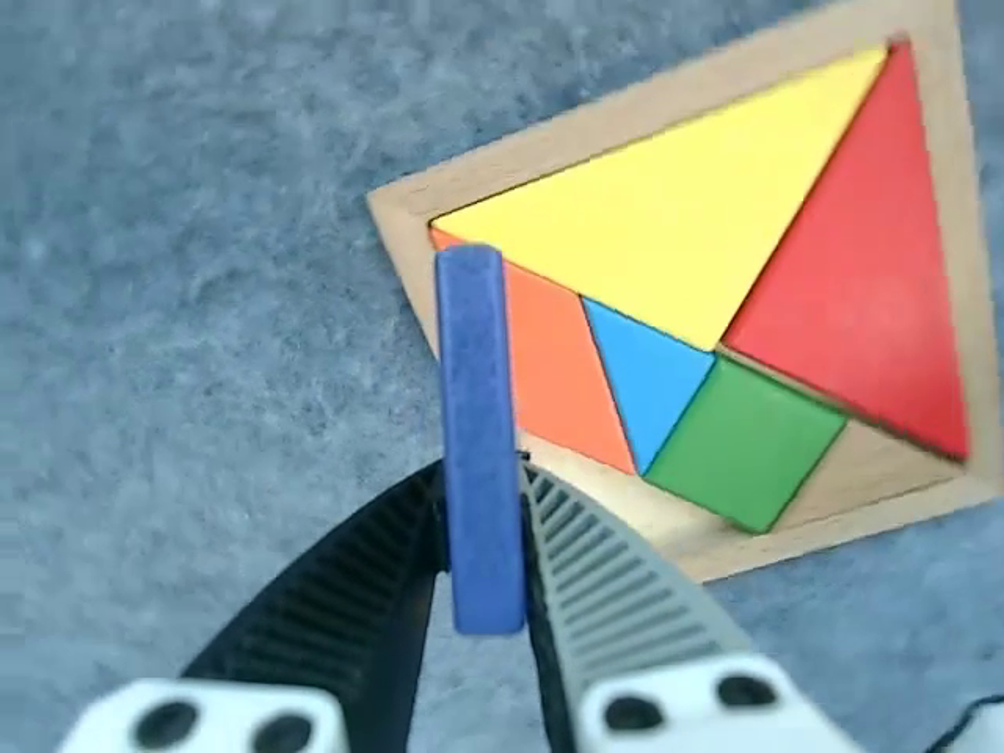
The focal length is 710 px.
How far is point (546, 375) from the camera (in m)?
0.170
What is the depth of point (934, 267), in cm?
16.0
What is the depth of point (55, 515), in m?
0.190
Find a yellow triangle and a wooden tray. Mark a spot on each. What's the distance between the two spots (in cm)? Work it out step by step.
Yellow triangle: at (675, 204), depth ≈ 15.4 cm
Wooden tray: at (629, 126), depth ≈ 14.8 cm
Gap across the image ≈ 1.8 cm
Depth gap = 15.4 − 14.8 = 0.6 cm
Total distance = √(gap across the image² + depth gap²) = √(1.8² + 0.6²) = 1.9 cm
